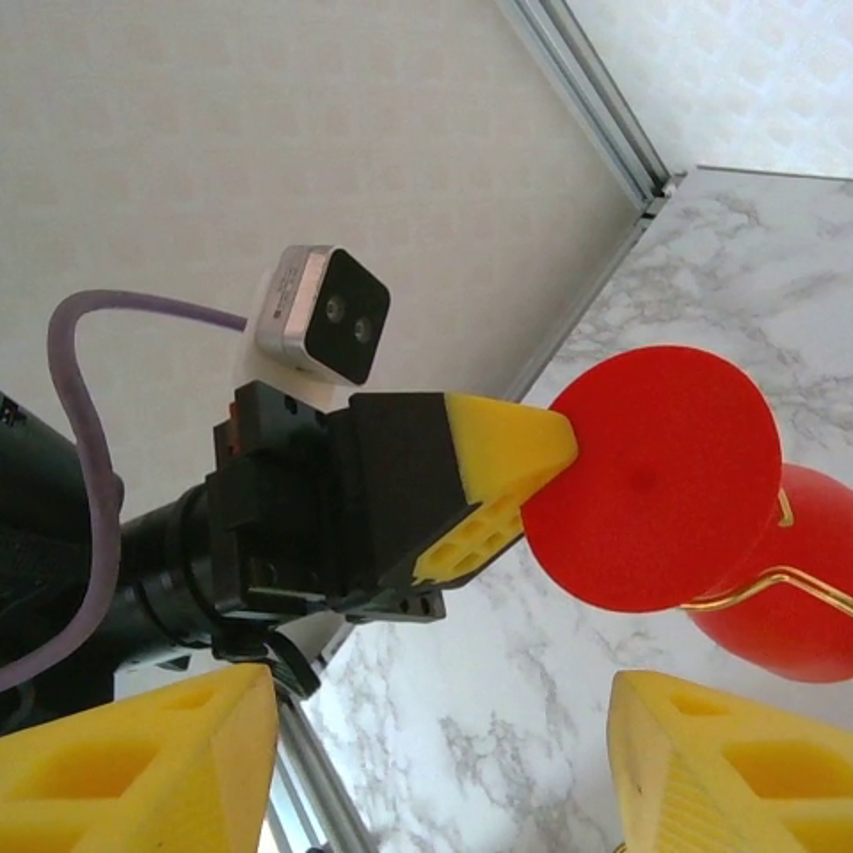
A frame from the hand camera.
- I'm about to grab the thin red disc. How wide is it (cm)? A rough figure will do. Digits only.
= 6
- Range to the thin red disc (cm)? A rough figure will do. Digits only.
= 18
